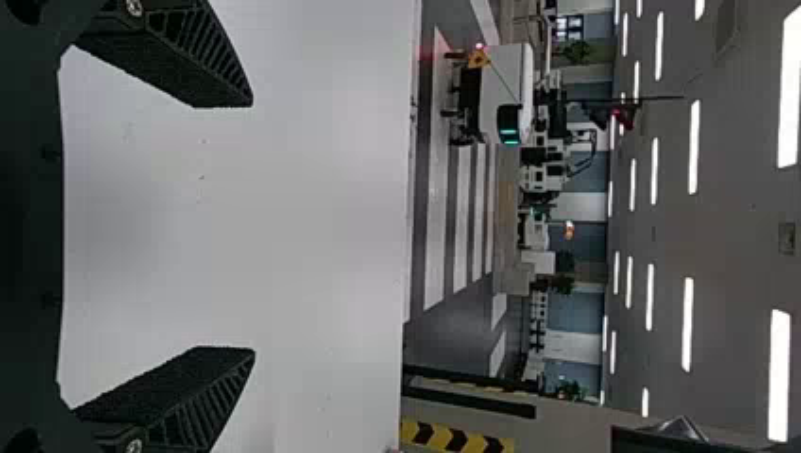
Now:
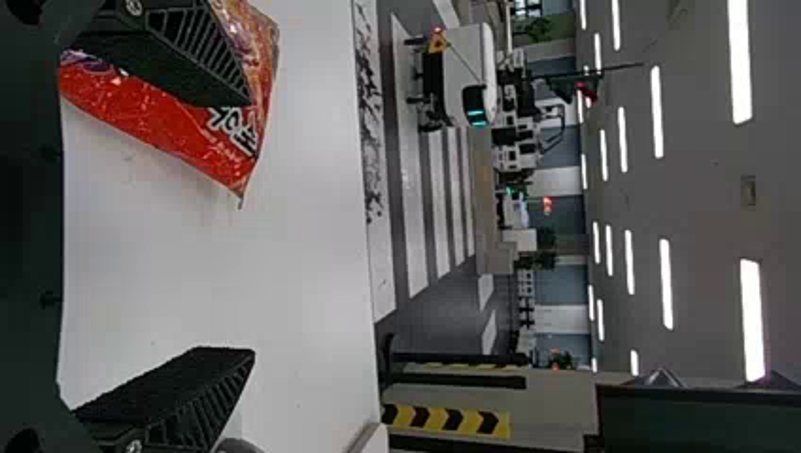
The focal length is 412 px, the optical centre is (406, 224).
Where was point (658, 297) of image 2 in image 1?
[677, 336]
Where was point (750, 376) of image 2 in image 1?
[773, 434]
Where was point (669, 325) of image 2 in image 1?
[686, 367]
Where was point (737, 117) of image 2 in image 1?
[782, 162]
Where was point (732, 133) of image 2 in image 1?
[772, 177]
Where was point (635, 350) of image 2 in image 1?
[647, 388]
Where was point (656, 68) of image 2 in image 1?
[697, 103]
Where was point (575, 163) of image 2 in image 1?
[601, 189]
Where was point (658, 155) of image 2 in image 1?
[691, 191]
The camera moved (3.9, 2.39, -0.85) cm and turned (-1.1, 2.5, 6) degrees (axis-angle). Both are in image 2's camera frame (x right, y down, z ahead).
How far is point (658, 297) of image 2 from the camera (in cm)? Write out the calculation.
Same point in image 1: (677, 336)
Lens distortion: small
With the camera's turn undone = (677, 336) rotated by (1.1, -2.5, -6) degrees = (660, 298)
Disparity in x = 660 − 658 = 2 px, too small to triangulate
Estimated depth ≈ 611.6 cm
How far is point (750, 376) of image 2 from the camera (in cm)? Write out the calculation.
Same point in image 1: (773, 434)
Lens distortion: small
With the camera's turn undone = (773, 434) rotated by (1.1, -2.5, -6) degrees = (757, 380)
Disparity in x = 757 − 750 = 7 px, too small to triangulate
Estimated depth ≈ 343.1 cm
